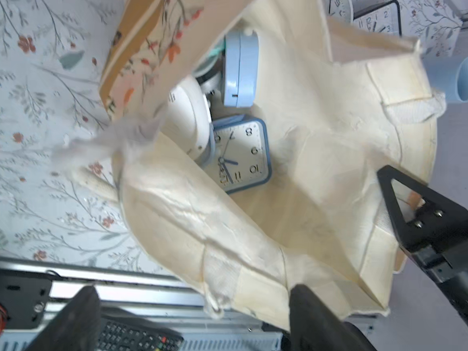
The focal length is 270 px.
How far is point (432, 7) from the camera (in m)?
0.614
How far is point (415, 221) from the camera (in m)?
0.292
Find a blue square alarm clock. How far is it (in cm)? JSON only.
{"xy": [242, 154], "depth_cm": 41.5}
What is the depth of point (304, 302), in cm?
8.1
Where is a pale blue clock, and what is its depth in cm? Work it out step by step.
Position in the image: (240, 69)
Opposite edges: (224, 68), (257, 70)
Size in pixels = sqrt((257 - 224)^2 + (70 - 68)^2) = 33 px
True size ≈ 4.0 cm
Distance from the camera = focal length * true size / size in pixels = 270 * 4.0 / 33 = 32.7 cm
